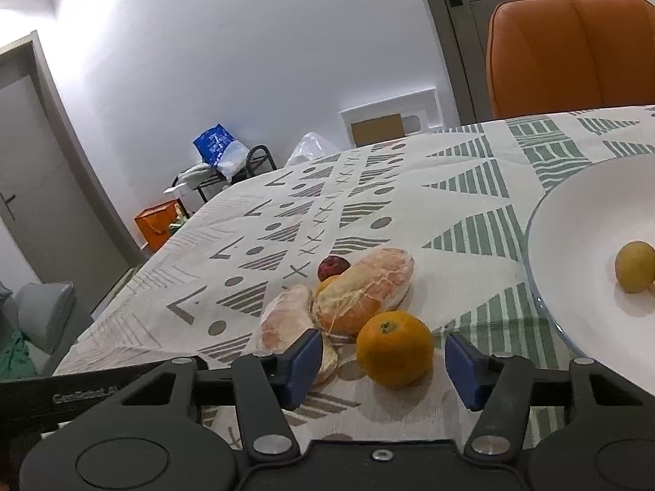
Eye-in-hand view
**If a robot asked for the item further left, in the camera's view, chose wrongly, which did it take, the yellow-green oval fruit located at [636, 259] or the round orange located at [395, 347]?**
the yellow-green oval fruit

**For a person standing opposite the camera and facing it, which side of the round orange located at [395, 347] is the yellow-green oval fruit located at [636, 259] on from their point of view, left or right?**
left

